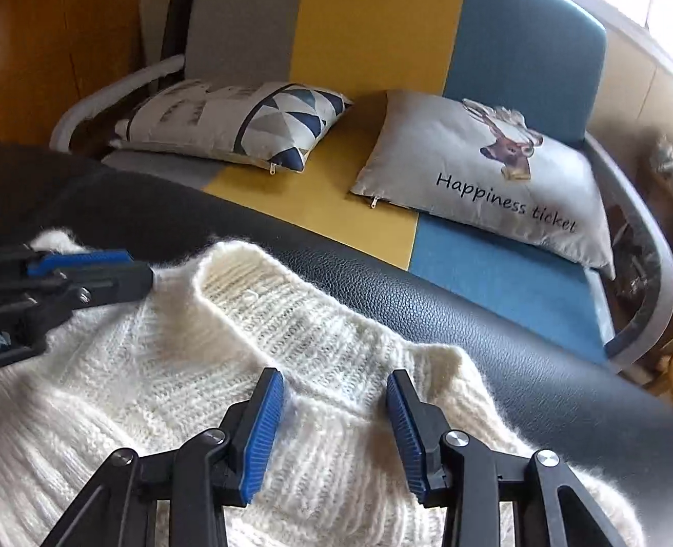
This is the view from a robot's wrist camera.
Which of the spot at (543, 280) and the spot at (197, 405) is at the greater distance from the camera? Answer in JSON.
Answer:
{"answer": "spot at (543, 280)"}
distance from camera to the spot at (280, 397)? (Unit: mm) No need to be exact. Answer in JSON.
Answer:
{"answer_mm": 109}
Which of the two, the spot at (488, 273) or the spot at (372, 198), is further from the camera? Answer in JSON.
Answer:
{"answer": "spot at (372, 198)"}
